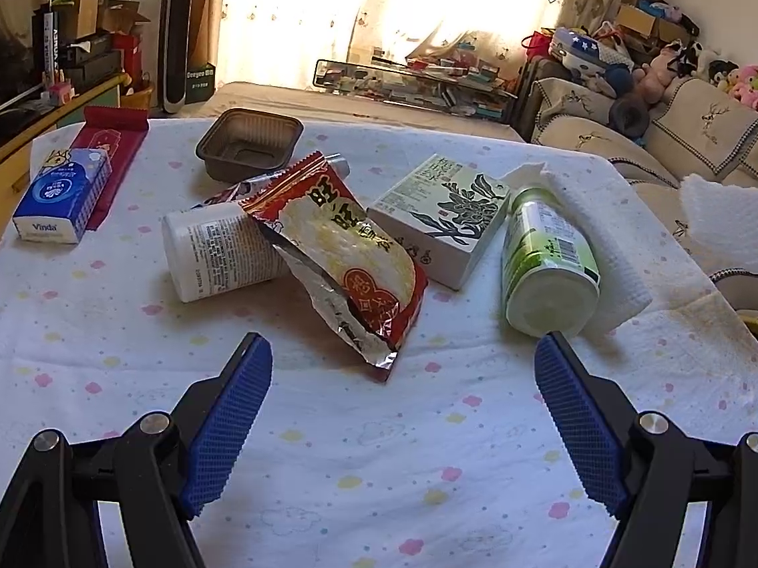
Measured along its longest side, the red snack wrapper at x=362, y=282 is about 10.7 centimetres.
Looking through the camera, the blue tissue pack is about 19.4 centimetres away.
